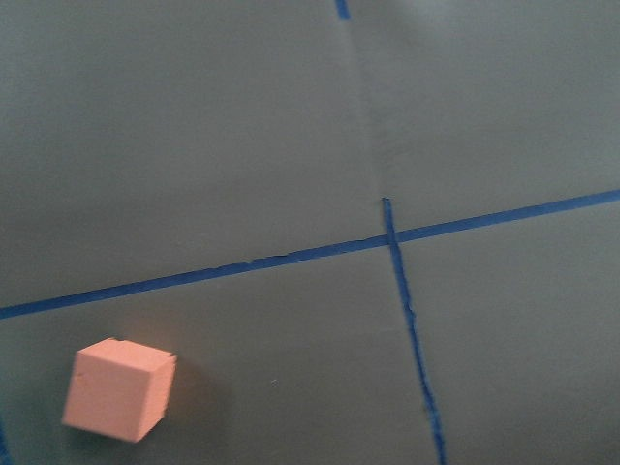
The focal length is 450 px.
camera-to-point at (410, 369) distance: 40.8 cm
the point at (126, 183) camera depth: 41.6 cm
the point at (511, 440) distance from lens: 40.6 cm
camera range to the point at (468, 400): 40.7 cm
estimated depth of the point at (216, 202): 41.4 cm
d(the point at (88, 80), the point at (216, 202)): 16.5 cm
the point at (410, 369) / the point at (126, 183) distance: 31.1 cm
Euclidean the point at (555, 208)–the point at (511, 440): 21.3 cm
